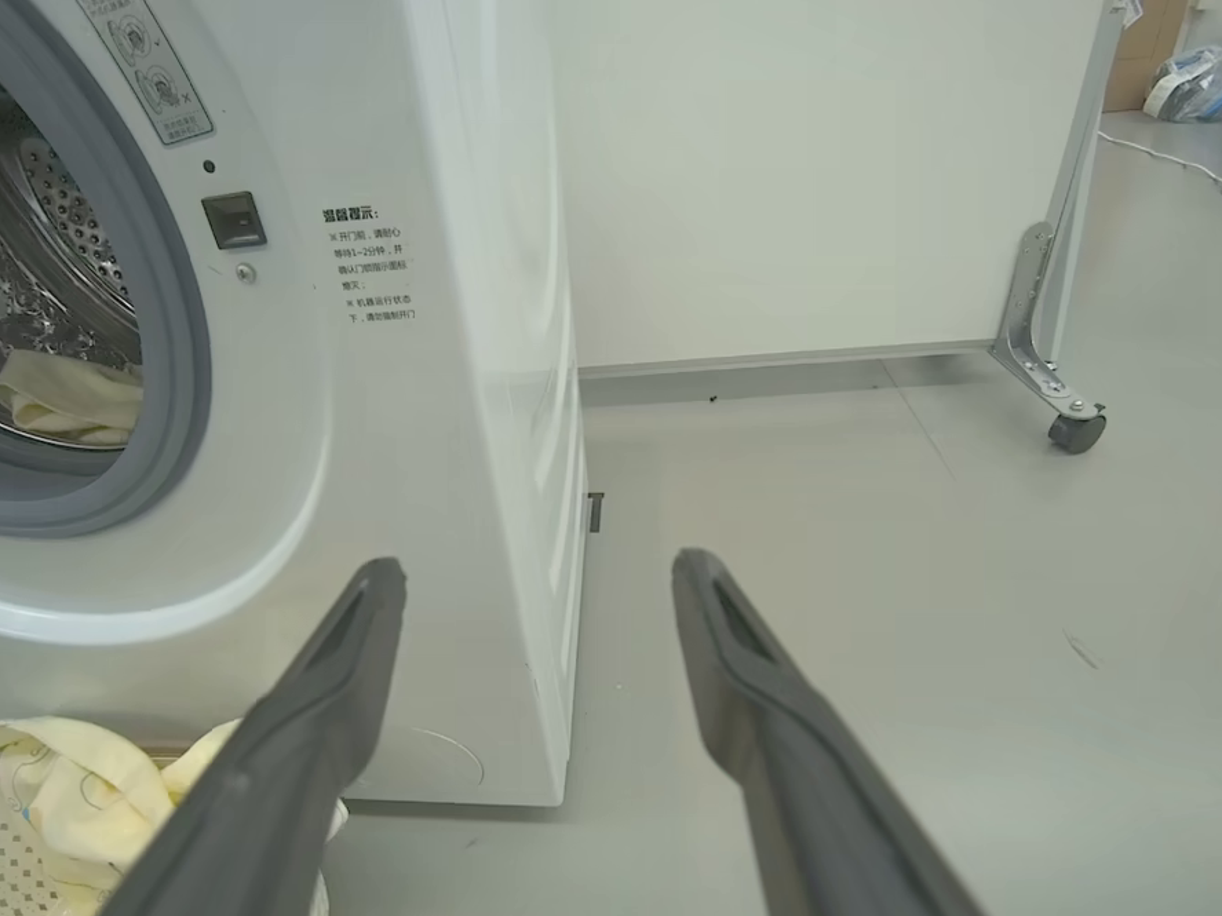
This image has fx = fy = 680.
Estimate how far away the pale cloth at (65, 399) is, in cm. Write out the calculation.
Real size ≈ 5.7 cm
Edges: (57, 436), (75, 359)
Size in pixels = √((75 − 57)² + (436 − 359)²) = 79 px
Distance = focal length × real size / size in pixels = 680 × 5.7 / 79 = 49.1 cm
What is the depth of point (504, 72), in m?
0.36
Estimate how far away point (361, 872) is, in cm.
52.6
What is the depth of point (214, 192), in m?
0.28
